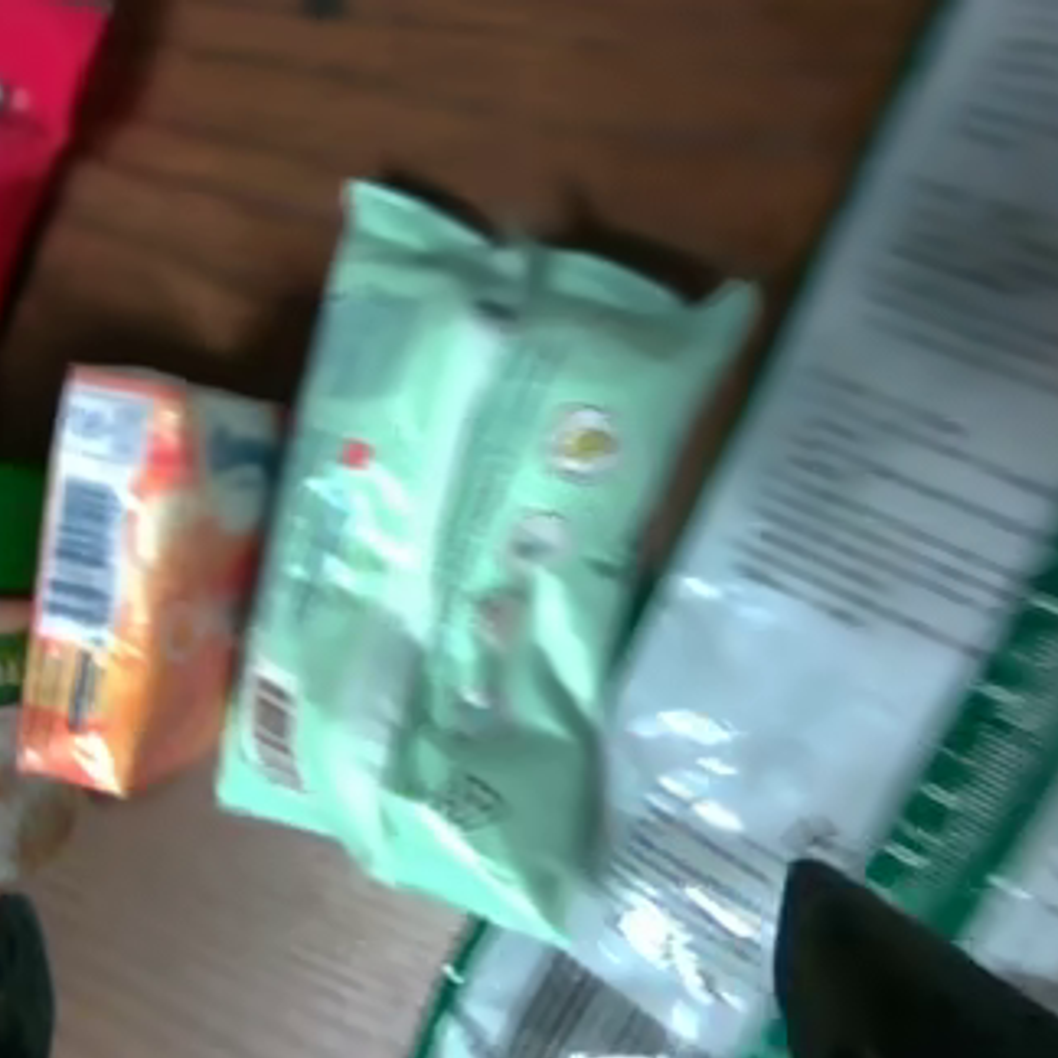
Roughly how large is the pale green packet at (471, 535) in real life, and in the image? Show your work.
True span ≈ 12.2 cm
Edge pixels: (378, 878), (549, 251)
Span in the image = √((549 - 378)² + (878 - 251)²) = 650 px
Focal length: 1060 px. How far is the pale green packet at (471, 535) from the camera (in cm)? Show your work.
Distance from the camera = focal length · true span / span in the image = 1060 · 12.2 / 650 = 19.9 cm
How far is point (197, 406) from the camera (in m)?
0.188
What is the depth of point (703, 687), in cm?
18.9
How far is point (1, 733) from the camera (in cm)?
20.0
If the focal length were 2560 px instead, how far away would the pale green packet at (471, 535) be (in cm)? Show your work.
Distance from the camera = focal length · true span / span in the image = 2560 · 12.2 / 650 = 48.0 cm
